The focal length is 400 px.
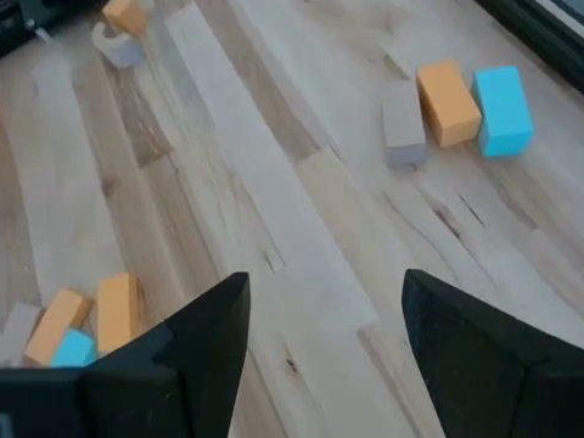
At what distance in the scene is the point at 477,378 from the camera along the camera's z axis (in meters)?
0.07

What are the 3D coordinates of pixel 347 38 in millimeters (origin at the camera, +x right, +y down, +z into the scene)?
(55, -179, 390)

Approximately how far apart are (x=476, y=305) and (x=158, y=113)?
1.307 ft

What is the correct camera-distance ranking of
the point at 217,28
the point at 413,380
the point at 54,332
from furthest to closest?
the point at 217,28
the point at 54,332
the point at 413,380

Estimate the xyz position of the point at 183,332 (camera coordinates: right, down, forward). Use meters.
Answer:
(-0.019, 0.020, 0.069)

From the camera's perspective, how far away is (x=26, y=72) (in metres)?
0.50

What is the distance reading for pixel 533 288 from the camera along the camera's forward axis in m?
0.27

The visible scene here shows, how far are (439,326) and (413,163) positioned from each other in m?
0.26

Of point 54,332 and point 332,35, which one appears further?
point 332,35

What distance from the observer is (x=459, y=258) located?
288 millimetres

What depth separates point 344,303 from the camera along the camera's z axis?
0.967 ft

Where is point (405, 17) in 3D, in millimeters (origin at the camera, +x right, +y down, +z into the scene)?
(110, -195, 382)

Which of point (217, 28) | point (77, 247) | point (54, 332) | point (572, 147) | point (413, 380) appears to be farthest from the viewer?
point (217, 28)

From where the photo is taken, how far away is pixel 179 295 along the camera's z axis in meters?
0.33

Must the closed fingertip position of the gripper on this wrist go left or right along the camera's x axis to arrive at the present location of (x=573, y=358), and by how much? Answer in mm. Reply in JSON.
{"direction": "right", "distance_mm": 33}

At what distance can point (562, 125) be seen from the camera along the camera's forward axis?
0.31 metres

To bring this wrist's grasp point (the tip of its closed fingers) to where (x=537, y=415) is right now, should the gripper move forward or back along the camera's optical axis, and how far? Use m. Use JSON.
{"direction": "back", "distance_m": 0.053}

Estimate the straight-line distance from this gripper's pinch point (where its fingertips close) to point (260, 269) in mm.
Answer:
216

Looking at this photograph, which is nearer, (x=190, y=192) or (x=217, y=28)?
(x=190, y=192)

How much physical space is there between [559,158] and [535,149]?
17mm

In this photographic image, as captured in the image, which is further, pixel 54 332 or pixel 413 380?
pixel 54 332

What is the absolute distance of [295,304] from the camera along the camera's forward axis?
0.30 metres

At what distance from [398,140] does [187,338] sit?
0.27 m

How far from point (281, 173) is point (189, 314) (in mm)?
280

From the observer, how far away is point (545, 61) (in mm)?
329

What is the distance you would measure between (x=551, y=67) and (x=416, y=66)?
4.25 inches

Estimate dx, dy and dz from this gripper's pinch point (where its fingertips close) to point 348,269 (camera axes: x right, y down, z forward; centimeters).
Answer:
(3.4, 2.0, 19.5)
